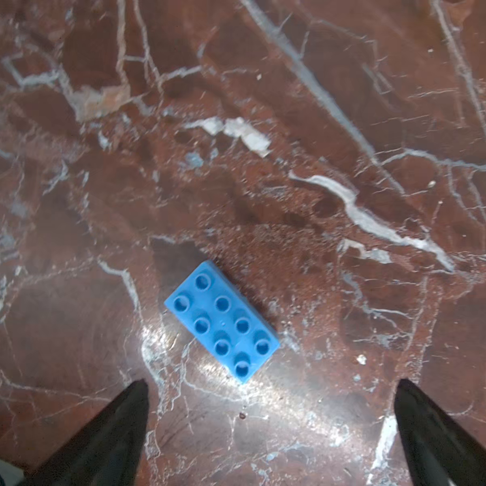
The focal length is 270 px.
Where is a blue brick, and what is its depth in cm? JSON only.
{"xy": [219, 316], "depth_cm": 15.6}
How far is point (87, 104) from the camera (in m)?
0.169
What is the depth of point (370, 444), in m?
0.182
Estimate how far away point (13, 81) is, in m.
0.166
